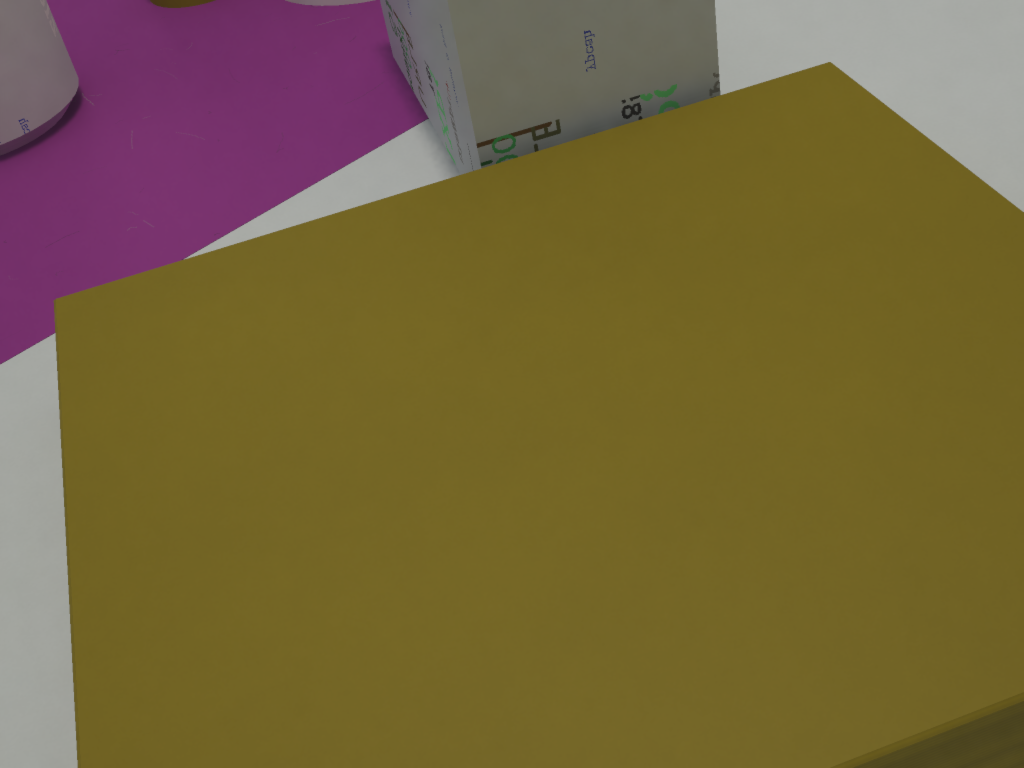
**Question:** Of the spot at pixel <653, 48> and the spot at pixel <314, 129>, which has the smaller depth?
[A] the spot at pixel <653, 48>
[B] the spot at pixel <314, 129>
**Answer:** [A] the spot at pixel <653, 48>

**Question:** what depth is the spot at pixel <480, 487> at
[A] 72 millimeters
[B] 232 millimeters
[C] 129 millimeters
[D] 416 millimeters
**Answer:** [B] 232 millimeters

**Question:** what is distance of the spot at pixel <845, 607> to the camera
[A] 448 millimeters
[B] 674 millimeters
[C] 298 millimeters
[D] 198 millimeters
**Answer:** [D] 198 millimeters

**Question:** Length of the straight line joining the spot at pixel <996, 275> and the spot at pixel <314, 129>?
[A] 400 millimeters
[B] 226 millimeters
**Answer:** [B] 226 millimeters

